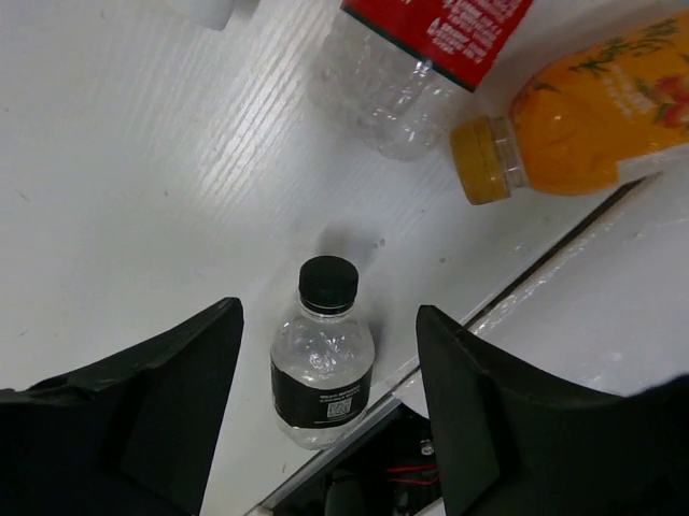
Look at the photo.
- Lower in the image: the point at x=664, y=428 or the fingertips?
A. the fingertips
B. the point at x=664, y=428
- B. the point at x=664, y=428
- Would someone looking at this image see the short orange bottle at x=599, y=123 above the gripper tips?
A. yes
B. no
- A. yes
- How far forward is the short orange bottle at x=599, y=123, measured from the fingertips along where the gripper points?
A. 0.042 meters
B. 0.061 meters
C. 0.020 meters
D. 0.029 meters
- B. 0.061 meters
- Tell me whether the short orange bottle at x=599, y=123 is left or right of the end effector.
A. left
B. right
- B. right
